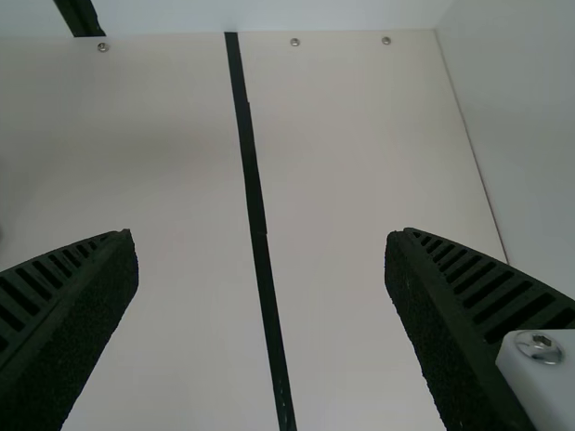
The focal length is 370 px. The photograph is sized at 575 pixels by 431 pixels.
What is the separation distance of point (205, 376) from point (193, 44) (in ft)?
1.371

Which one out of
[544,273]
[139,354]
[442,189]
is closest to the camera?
[139,354]

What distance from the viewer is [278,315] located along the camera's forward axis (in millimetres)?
404

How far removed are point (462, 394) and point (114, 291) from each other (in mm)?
86

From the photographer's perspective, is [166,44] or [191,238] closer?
[191,238]

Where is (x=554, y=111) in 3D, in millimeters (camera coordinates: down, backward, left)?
(-112, -389, -288)

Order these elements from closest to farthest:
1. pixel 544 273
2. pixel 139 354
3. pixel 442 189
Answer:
1. pixel 139 354
2. pixel 544 273
3. pixel 442 189

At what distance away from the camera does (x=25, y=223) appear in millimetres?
395

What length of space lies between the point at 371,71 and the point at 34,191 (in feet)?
1.498

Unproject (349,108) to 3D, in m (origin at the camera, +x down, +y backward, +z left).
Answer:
(-0.147, -0.498, -0.085)

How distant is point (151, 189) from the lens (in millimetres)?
426

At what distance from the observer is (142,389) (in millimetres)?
363

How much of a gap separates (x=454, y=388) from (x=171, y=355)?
1.182ft

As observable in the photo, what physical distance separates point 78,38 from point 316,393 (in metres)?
0.524

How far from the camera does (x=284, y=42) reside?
1.687 ft

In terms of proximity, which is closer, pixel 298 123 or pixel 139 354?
pixel 139 354

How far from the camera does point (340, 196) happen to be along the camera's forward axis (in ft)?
1.499

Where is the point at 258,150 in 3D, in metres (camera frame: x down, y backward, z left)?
(-0.081, -0.460, 0.036)

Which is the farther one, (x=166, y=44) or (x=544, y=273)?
(x=166, y=44)

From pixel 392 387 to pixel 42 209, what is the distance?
43.5 cm

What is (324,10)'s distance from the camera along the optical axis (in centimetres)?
49.6

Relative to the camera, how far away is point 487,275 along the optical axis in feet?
0.276

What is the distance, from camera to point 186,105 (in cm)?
46.4
